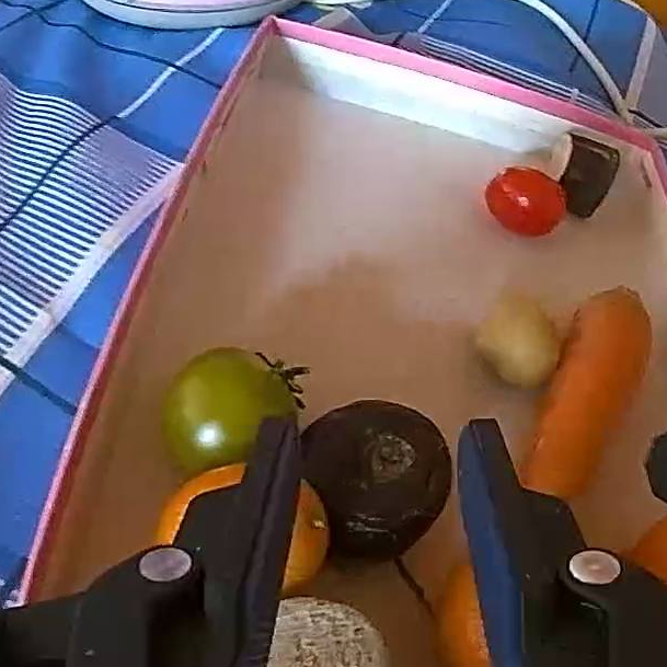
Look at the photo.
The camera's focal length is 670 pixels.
[request] If every pixel's y were replaced by height minus y, which side would the carrot land on, left or right?
[reply] right
[request] If the image were mirrored left to right before planning, on which side, left or right, would the carrot appear?
[reply] left
[request] From the camera's angle, does the red tomato at x=525, y=200 head right if it's pushed away from the dark round fruit at x=382, y=478?
[reply] yes
